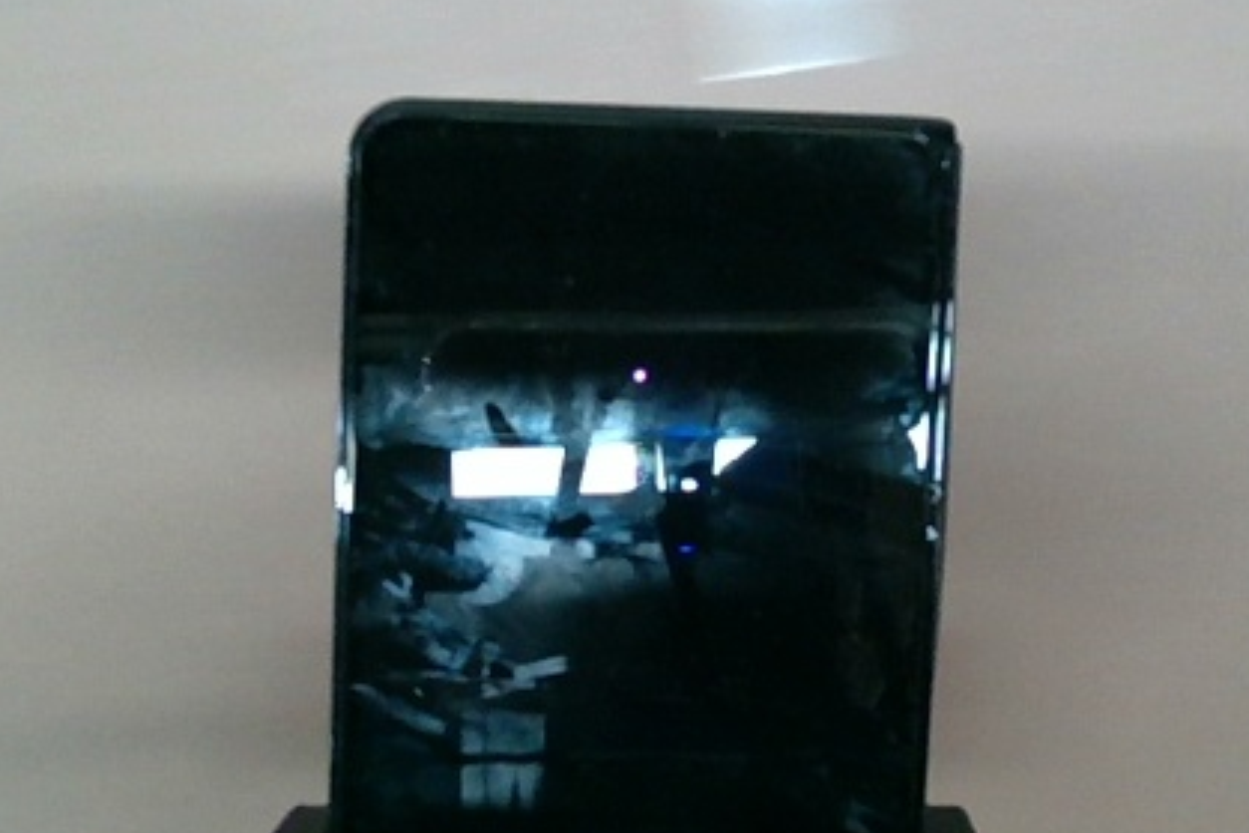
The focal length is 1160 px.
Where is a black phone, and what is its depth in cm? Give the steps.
Pixel: (646, 398)
Edges: (336, 606), (933, 627)
Size in pixels = sqrt((933 - 336)^2 + (627 - 606)^2) = 597 px
Physical size: about 6.7 cm
Depth = focal length * physical size / size in pixels = 1160 * 6.7 / 597 = 13.0 cm
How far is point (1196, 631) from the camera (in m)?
0.223
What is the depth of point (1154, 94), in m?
0.195
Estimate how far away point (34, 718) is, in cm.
22.5
